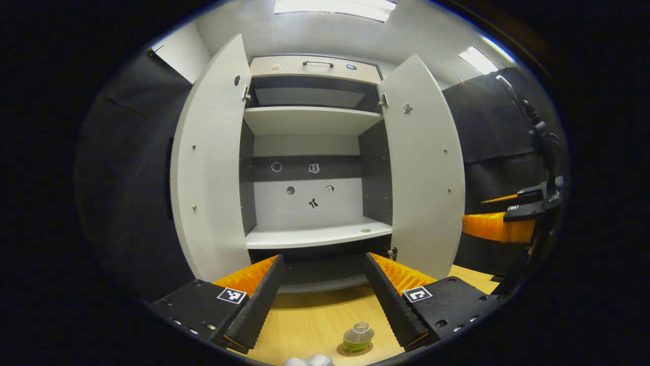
Operator: Distance, the spot at pixel (266, 118) to the spot at pixel (409, 124)?
1: 0.229 m
2: 0.450 m
Robot: 2
Operator: camera distance: the spot at pixel (437, 219) less than the spot at pixel (266, 118)?
1: Yes
2: No
Robot: 1
Operator: Estimate how far the spot at pixel (307, 237) lies from the spot at pixel (423, 260) in the physical scene.
1: 1.280 m
2: 0.174 m
3: 0.658 m
4: 0.338 m
Robot: 4
Operator: 0.8 m — is the spot at pixel (409, 124) closer than that to the camera?
1: No
2: Yes
Robot: 2
Operator: Determine whether the spot at pixel (307, 237) or the spot at pixel (423, 260) is closer to the camera.
1: the spot at pixel (423, 260)
2: the spot at pixel (307, 237)
Robot: 1
Operator: Need to know the nearer one: the spot at pixel (332, 236) or the spot at pixel (447, 120).
1: the spot at pixel (447, 120)
2: the spot at pixel (332, 236)
Robot: 1
Operator: Tell me how far it is between the spot at pixel (447, 120) and the spot at pixel (332, 236).
1: 0.226 m
2: 0.460 m
Robot: 2
